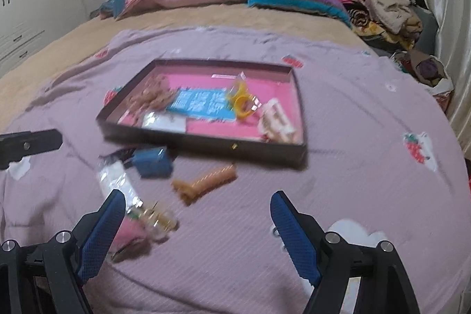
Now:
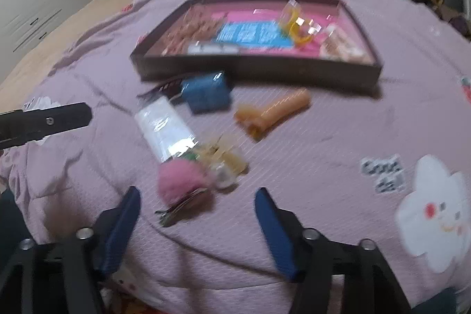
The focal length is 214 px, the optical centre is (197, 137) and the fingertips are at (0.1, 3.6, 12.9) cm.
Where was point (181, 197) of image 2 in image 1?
[125, 244]
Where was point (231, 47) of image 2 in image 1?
[180, 118]
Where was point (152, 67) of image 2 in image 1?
[113, 129]
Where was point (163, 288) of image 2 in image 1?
[113, 308]
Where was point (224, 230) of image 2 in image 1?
[156, 269]
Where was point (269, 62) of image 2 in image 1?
[206, 140]
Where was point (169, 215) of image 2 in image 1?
[117, 255]
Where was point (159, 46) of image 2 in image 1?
[121, 108]
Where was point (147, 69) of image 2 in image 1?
[109, 130]
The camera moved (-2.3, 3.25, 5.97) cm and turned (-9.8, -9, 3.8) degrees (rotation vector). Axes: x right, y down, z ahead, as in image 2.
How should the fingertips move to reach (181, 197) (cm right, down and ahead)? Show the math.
Match in image 1: (125, 244)
Lens distortion: too large to triangulate
Depth ≈ 14.4 cm
Right of the camera = (x − centre x) × depth ÷ focal length = (181 − 197) × 14.4 ÷ 214 = -1.1 cm
Down from the camera = (y − centre y) × depth ÷ focal length = (197 − 137) × 14.4 ÷ 214 = 4.0 cm
From the fingertips = (right, down, depth) − fingertips = (-1.1, 4.0, 14.4) − (0.1, 3.6, 12.9) = (-1.2, 0.4, 1.5) cm
Between the fingers? maybe
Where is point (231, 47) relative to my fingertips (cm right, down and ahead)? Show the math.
Match in image 1: (180, 118)
Lens distortion: too large to triangulate
Depth ≈ 26.1 cm
Right of the camera ≈ 4.4 cm
Down from the camera ≈ -11.9 cm
From the fingertips = (right, down, depth) − fingertips = (4.4, -11.9, 26.1) − (0.1, 3.6, 12.9) = (4.3, -15.5, 13.2) cm
Between the fingers? no
